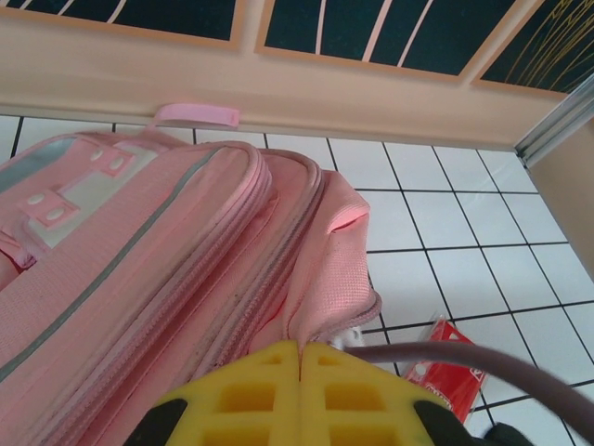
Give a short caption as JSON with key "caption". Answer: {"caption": "A pink bag and a red packet in front of a yellow gripper"}
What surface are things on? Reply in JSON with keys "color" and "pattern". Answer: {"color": "white", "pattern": "grid of dark lines, like tiles"}
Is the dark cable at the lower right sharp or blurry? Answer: Blurry
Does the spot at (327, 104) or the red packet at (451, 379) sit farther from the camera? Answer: The spot at (327, 104).
